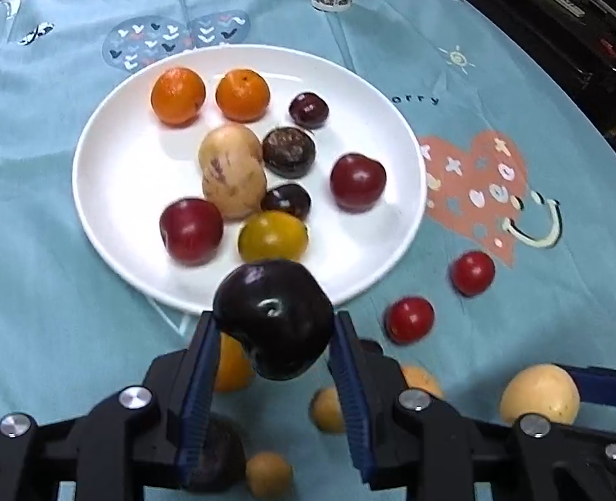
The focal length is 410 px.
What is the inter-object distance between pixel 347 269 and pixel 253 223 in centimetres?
6.9

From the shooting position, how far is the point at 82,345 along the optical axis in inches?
8.68

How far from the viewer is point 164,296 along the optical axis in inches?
8.36

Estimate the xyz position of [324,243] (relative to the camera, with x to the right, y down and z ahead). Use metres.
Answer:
(0.012, -0.005, 0.279)

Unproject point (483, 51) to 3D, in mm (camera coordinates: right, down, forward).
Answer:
(228, -244, 438)

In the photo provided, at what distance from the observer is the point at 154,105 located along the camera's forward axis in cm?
28.6

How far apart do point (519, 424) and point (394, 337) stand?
180 mm

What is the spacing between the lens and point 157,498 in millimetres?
186

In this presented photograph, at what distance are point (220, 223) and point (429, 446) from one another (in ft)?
0.649

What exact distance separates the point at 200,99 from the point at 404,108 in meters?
0.194

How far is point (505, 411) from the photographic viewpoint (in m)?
0.163

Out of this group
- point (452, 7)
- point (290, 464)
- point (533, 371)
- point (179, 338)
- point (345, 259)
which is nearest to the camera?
point (533, 371)

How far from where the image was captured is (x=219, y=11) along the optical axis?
0.414 metres

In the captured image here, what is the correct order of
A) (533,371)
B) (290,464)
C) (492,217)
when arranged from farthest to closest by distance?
(492,217) > (290,464) > (533,371)

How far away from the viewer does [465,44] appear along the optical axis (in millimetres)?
441

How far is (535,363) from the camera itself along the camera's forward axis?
26.5cm

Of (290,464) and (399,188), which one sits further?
(399,188)

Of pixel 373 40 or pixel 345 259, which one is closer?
pixel 345 259

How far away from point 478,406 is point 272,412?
0.449 ft

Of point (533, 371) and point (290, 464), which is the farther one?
point (290, 464)

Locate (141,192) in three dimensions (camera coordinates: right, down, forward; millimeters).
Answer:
(-120, -41, 276)

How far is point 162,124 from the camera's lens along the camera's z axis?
308mm

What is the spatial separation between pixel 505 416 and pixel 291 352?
120mm
